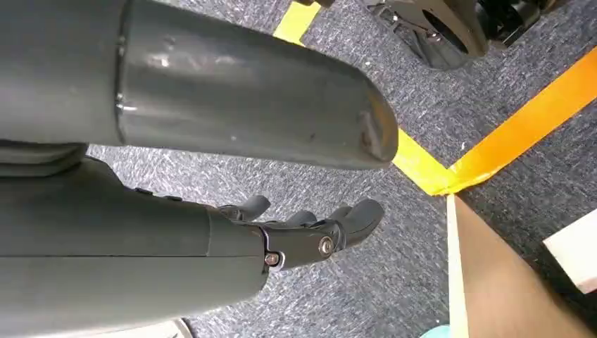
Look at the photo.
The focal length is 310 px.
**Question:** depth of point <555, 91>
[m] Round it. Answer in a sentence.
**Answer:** The range from the camera to point <555, 91> is 0.51 meters.

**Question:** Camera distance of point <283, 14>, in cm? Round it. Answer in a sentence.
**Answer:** Point <283, 14> sits 66 centimeters from the camera.

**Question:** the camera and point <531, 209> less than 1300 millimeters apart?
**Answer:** yep

